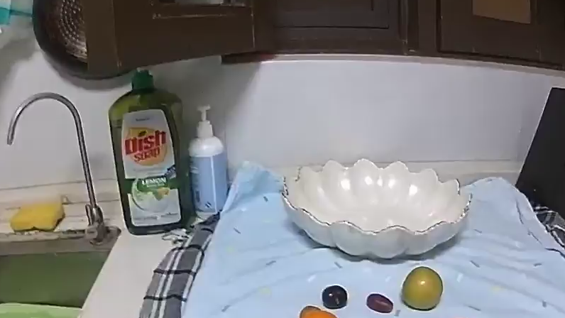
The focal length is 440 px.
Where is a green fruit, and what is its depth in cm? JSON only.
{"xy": [424, 284], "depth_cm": 44.7}
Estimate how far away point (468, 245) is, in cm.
57.9
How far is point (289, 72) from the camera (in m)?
0.694
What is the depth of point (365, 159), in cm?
74.4
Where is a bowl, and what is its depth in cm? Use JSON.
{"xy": [365, 210], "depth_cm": 70.2}
